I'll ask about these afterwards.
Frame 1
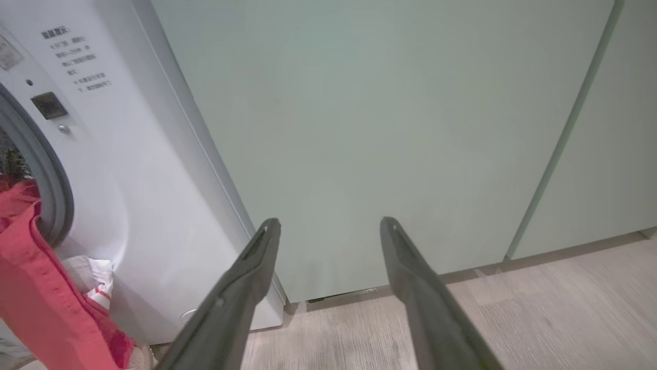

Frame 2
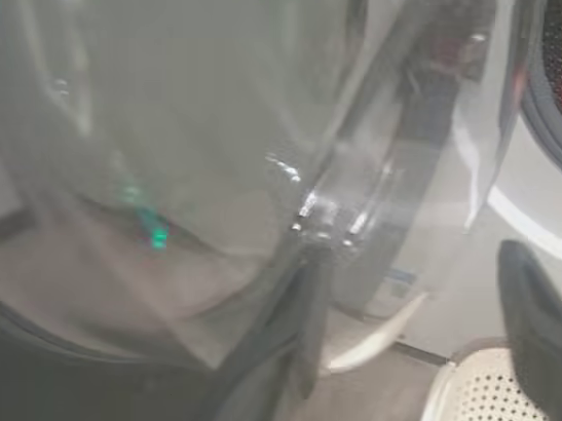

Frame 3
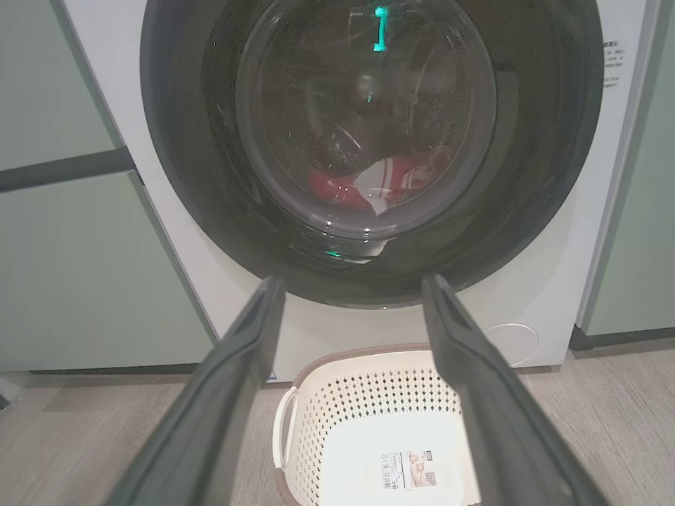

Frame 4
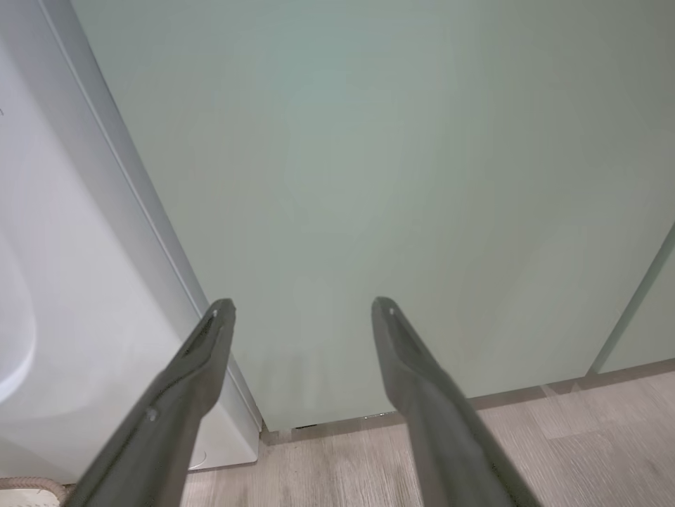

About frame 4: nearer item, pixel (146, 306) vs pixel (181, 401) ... pixel (181, 401)
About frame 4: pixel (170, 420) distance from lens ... 6.3 cm
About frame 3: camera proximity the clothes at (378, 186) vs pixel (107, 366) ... the clothes at (378, 186)
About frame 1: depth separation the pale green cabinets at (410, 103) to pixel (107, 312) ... 9.4 cm
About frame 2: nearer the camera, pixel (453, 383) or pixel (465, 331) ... pixel (453, 383)
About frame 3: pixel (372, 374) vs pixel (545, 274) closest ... pixel (545, 274)
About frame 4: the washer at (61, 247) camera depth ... 22.3 cm
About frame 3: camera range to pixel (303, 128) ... 49.0 cm
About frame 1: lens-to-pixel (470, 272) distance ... 58.8 cm
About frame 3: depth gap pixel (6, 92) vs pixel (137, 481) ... 40.6 cm
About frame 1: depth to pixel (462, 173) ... 33.9 cm
